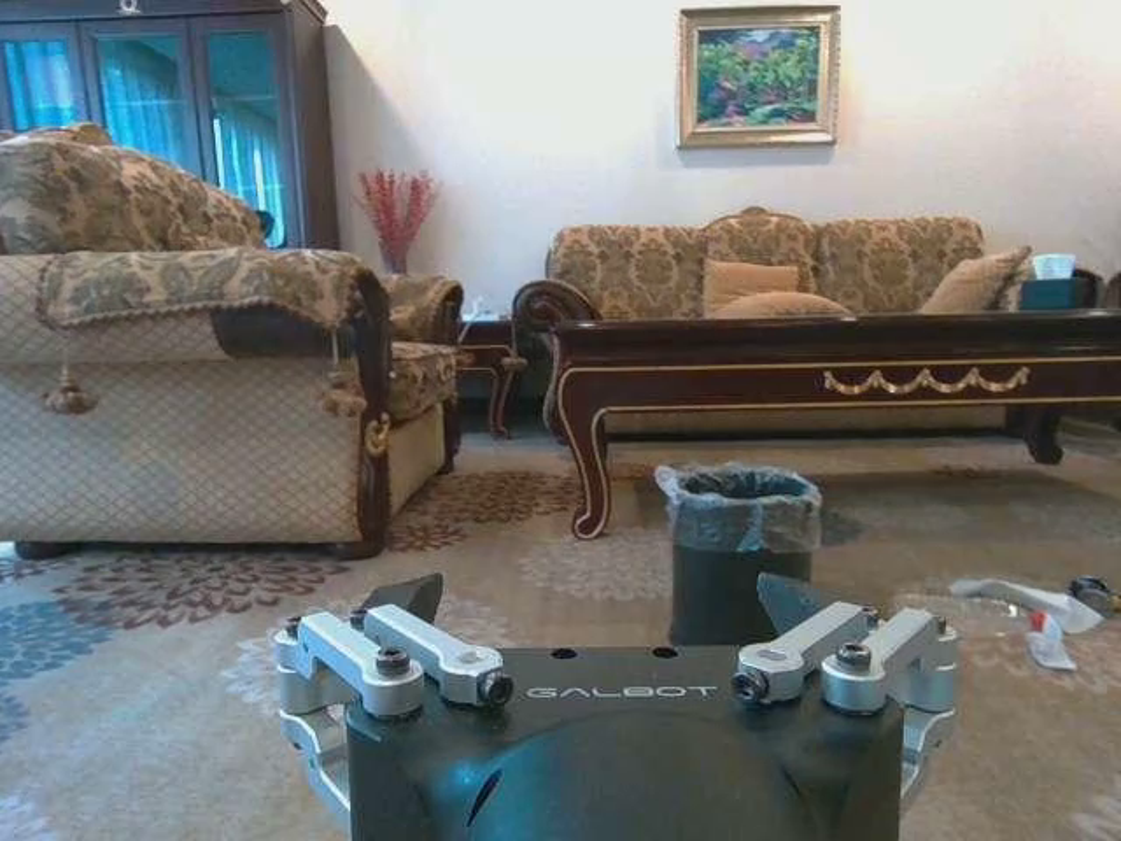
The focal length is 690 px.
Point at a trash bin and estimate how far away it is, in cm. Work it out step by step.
Location: (745, 521)
Opposite edges: (674, 556), (815, 549)
Size in pixels = √((815 − 674)² + (556 − 549)²) = 141 px
Actual size ≈ 21.1 cm
Distance = focal length × actual size / size in pixels = 690 × 21.1 / 141 = 103.3 cm
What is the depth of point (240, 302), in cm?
128.6
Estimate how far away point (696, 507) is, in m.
1.02
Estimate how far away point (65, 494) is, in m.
1.51
